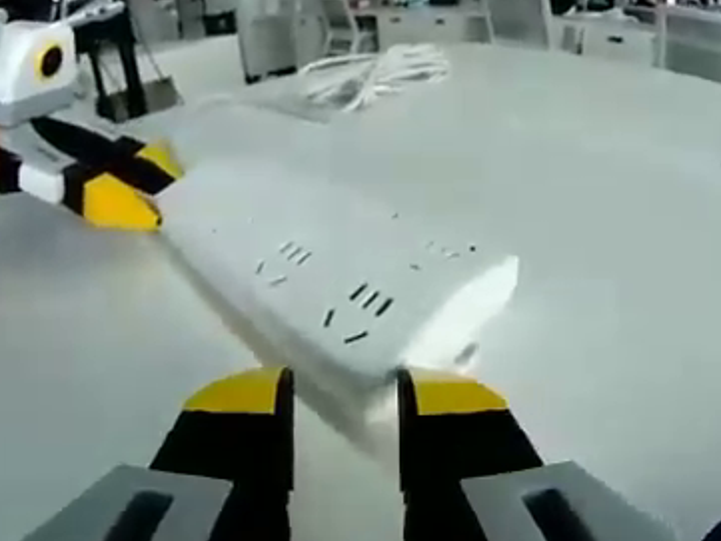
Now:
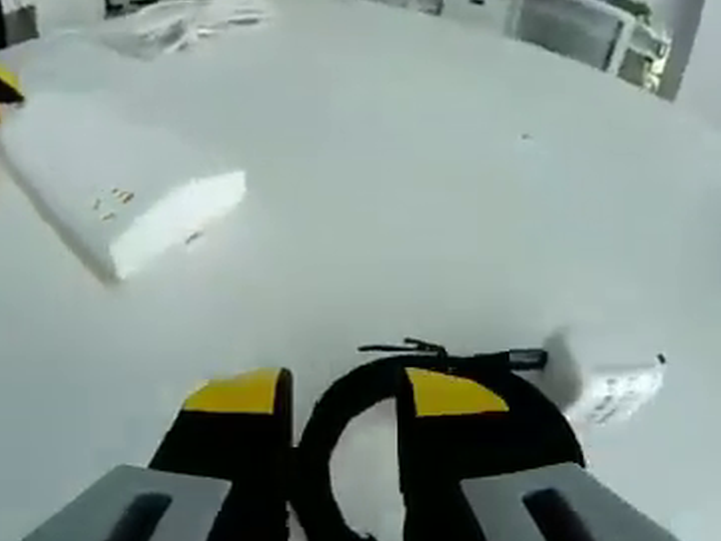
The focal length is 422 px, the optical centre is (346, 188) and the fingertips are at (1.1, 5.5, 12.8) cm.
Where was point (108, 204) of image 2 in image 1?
[353, 318]
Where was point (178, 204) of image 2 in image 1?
[453, 312]
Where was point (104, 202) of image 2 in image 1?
[343, 315]
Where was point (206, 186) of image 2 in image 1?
[480, 285]
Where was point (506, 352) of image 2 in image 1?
out of view
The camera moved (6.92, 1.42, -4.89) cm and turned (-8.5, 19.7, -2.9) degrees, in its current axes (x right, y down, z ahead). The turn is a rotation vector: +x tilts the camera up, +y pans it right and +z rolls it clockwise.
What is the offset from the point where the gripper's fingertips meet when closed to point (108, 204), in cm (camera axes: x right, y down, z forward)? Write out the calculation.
Match in image 1: (353, 318)
Lens distortion: too large to triangulate
Depth ≈ 21.8 cm
Right of the camera ≈ -13.9 cm
Down from the camera ≈ 0.9 cm
Offset = (right, down, depth) − fingertips = (-13.9, 0.9, 21.8) − (1.1, 5.5, 12.8) = (-15.0, -4.6, 9.0) cm
Between the fingers? no
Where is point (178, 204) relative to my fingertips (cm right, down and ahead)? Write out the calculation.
Match in image 1: (453, 312)
Lens distortion: too large to triangulate
Depth ≈ 22.5 cm
Right of the camera ≈ -9.5 cm
Down from the camera ≈ 0.9 cm
Offset = (right, down, depth) − fingertips = (-9.5, 0.9, 22.5) − (1.1, 5.5, 12.8) = (-10.6, -4.6, 9.7) cm
Between the fingers? no
